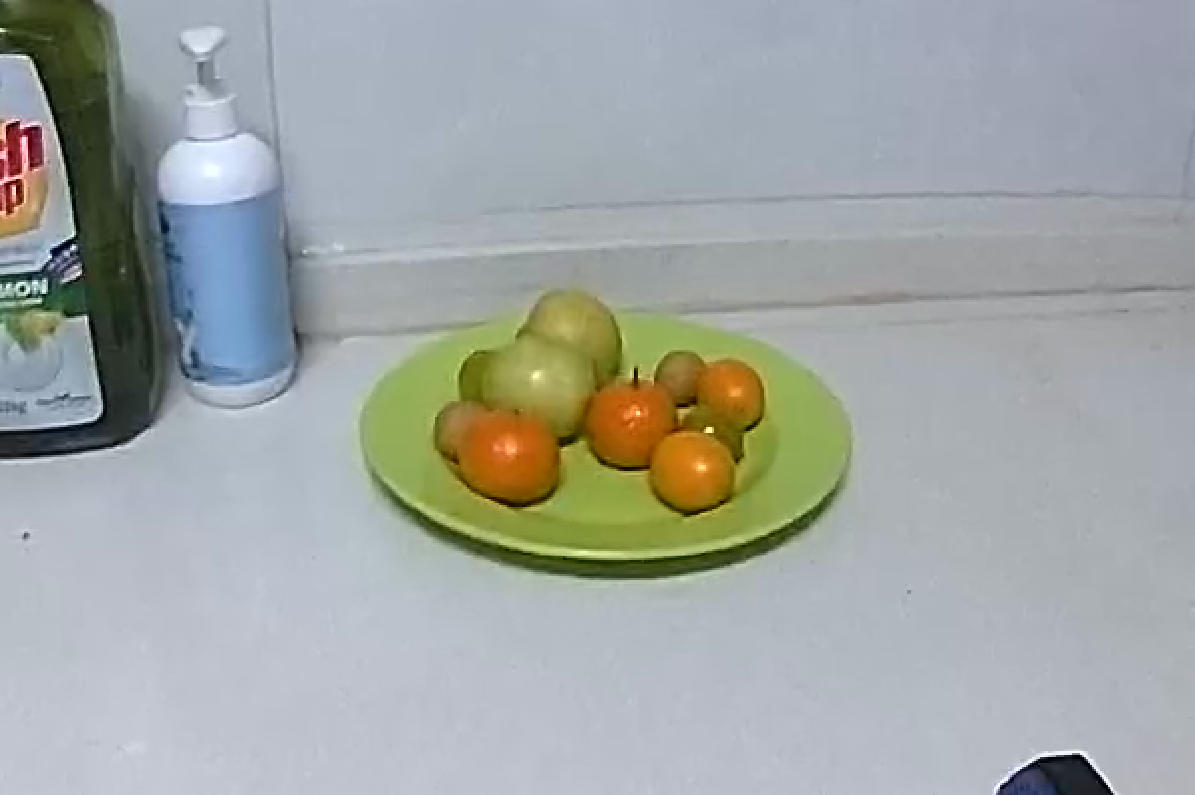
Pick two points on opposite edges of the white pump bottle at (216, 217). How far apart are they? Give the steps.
Actual size ≈ 5.9 cm
Opposite edges: (160, 223), (282, 211)
Size in pixels = √((282 - 160)² + (223 - 211)²) = 123 px
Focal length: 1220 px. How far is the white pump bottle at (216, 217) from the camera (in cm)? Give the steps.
Depth = focal length × actual size / size in pixels = 1220 × 5.9 / 123 = 58.5 cm
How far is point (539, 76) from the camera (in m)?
0.641
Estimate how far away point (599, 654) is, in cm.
43.9
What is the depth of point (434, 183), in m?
0.664
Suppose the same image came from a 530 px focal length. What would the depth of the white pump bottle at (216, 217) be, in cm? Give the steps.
Depth = focal length × actual size / size in pixels = 530 × 5.9 / 123 = 25.4 cm
